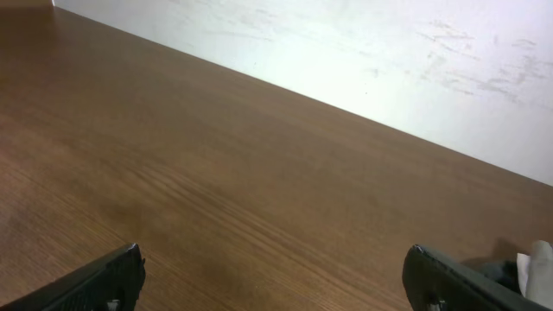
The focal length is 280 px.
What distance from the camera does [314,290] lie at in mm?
266

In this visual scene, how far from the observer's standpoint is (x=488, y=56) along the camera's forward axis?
1.561ft

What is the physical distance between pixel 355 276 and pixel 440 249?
5.15 inches

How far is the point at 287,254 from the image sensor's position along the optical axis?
11.58 inches

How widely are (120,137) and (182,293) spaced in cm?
25.7

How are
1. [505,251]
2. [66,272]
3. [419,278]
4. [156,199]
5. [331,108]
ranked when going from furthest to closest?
[331,108]
[505,251]
[156,199]
[66,272]
[419,278]

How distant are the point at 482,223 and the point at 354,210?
0.642ft

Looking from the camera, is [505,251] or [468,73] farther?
[468,73]

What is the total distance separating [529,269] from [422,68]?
14.40 inches

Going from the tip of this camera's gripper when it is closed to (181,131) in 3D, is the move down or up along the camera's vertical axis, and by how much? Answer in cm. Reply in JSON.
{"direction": "up", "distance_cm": 7.1}

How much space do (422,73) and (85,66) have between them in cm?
67.1

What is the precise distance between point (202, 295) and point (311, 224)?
0.481ft

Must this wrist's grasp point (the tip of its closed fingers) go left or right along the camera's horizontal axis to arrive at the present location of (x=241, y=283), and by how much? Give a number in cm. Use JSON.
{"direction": "left", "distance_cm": 3.0}

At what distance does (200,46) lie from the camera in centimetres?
71.5

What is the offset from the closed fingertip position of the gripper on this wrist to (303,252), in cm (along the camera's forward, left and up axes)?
(20.4, -3.2, -7.0)

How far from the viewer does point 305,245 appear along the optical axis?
307mm

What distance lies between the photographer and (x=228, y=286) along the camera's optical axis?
254 millimetres

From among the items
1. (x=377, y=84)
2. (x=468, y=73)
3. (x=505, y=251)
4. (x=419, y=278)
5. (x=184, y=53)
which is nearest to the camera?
(x=419, y=278)

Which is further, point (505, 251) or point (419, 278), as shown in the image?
point (505, 251)

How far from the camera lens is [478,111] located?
521 millimetres

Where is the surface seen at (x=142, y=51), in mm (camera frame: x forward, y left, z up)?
(696, 330, 258)

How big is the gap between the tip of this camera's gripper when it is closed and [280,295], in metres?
0.187

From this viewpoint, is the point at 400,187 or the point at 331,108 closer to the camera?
the point at 400,187

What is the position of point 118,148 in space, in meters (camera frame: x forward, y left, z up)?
(0.382, 0.213, 0.009)

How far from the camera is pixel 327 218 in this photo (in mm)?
348

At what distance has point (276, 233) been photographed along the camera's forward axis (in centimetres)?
31.3

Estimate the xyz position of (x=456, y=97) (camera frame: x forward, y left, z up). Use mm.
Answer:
(525, -345, 108)
